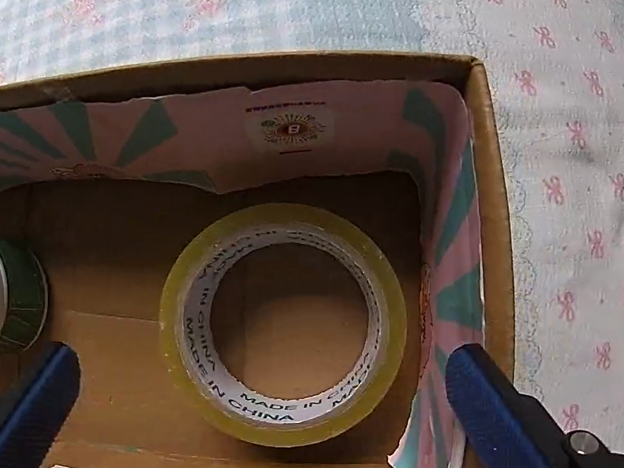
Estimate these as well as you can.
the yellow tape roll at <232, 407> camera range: 16 centimetres
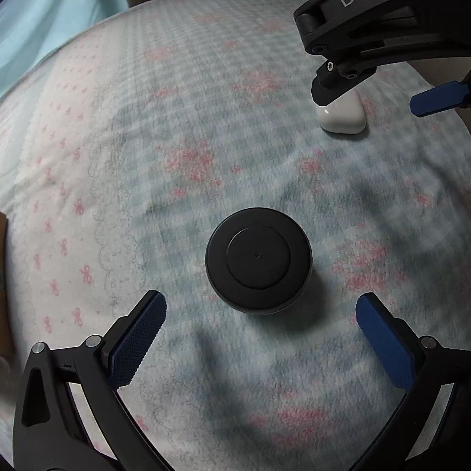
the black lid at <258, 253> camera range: 10 centimetres
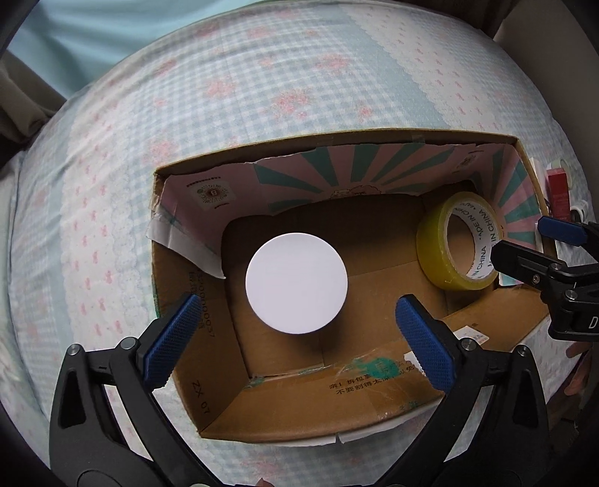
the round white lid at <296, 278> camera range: 15 centimetres
